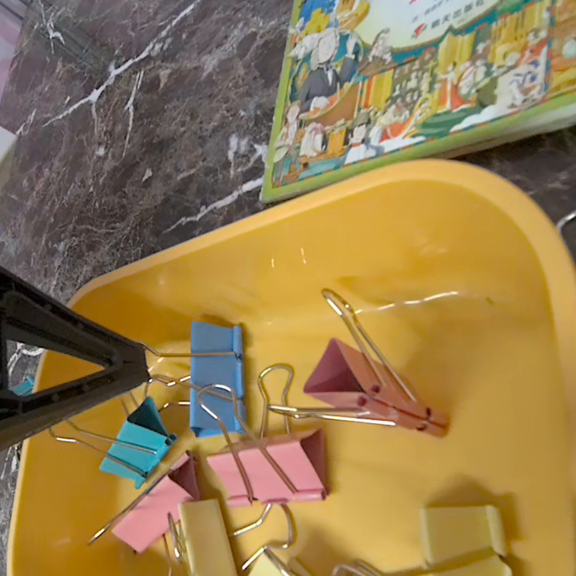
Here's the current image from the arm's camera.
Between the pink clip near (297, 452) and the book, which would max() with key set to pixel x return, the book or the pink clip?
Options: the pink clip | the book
the book
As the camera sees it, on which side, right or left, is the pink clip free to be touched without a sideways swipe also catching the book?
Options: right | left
left
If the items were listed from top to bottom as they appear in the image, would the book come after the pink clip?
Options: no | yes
no
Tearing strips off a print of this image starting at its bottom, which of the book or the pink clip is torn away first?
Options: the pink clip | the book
the pink clip
